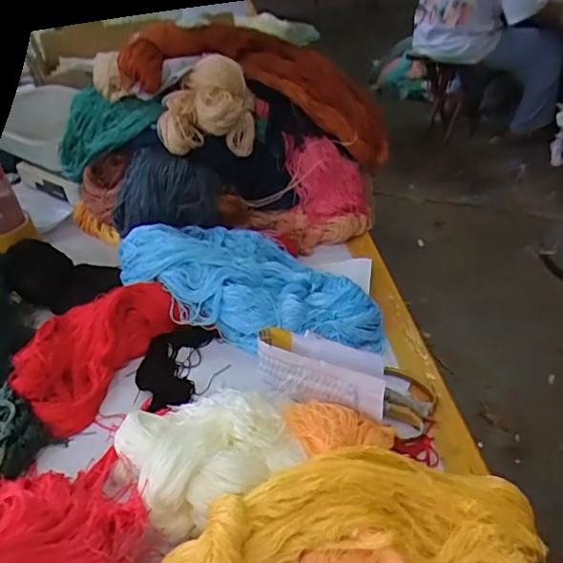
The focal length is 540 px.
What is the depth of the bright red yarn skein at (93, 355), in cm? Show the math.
Edge pixels: (160, 283), (41, 420)
True size ≈ 23.6 cm
Apparent size = sqrt((160 - 41)^2 + (420 - 283)^2) = 181 px
Depth = focal length * true size / apparent size = 540 * 23.6 / 181 = 70.4 cm
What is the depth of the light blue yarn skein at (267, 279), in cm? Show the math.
Edge pixels: (131, 230), (381, 352)
True size ≈ 38.7 cm
Apparent size = sqrt((381 - 131)^2 + (352 - 230)^2) = 278 px
Depth = focal length * true size / apparent size = 540 * 38.7 / 278 = 75.2 cm
